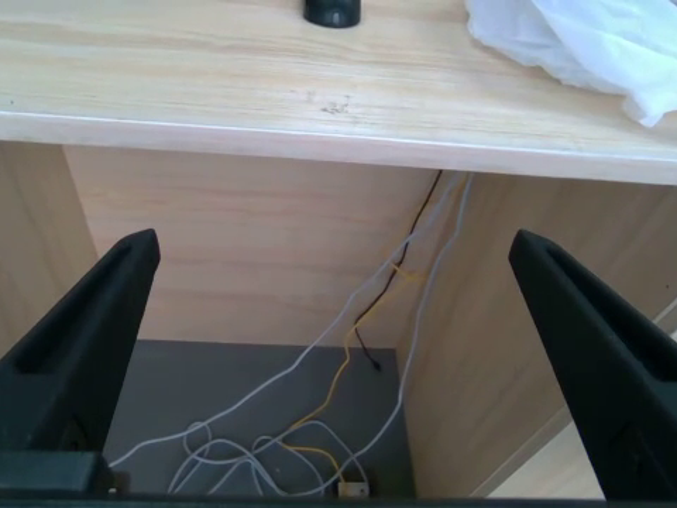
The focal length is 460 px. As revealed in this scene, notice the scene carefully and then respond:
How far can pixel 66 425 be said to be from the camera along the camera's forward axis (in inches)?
2.96

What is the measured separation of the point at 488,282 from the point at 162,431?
0.784m

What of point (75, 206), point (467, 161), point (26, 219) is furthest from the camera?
point (75, 206)

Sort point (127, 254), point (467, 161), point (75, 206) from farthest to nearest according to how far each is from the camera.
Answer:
1. point (75, 206)
2. point (467, 161)
3. point (127, 254)

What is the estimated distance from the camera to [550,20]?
13.32 inches

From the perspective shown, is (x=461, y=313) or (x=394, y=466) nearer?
(x=461, y=313)

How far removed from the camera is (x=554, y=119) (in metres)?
0.348

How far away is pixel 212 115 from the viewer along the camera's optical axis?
29.6 cm

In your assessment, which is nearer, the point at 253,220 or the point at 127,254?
the point at 127,254

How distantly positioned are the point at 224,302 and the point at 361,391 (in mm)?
406

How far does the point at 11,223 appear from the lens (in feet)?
2.083

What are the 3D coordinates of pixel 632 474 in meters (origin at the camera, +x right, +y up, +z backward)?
(0.053, -0.040, -0.088)

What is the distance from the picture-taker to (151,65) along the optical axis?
324 millimetres

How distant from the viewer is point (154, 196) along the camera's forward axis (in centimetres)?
85.6

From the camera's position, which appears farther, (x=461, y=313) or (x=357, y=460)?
(x=357, y=460)

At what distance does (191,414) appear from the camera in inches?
41.59

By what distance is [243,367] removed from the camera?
114.7 centimetres

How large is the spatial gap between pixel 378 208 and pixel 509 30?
1.803 ft

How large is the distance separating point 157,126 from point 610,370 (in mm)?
275

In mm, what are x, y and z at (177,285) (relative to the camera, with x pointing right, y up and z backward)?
(-378, -74, -1037)

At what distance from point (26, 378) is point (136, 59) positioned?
12.35 inches

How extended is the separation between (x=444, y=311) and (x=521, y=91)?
62.1 centimetres

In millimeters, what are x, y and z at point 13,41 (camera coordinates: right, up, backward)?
(-240, 157, -321)
